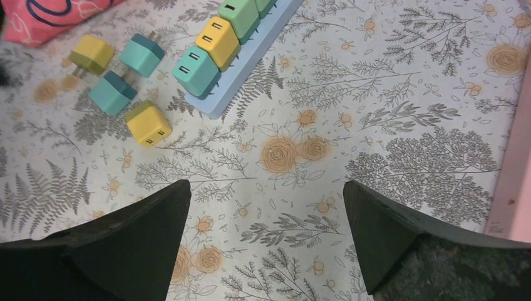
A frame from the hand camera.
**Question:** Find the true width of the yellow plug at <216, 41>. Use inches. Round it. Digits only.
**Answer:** 2

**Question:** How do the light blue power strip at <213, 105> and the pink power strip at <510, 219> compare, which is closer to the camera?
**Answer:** pink power strip

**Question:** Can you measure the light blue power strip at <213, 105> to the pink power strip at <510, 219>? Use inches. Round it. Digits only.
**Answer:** 12

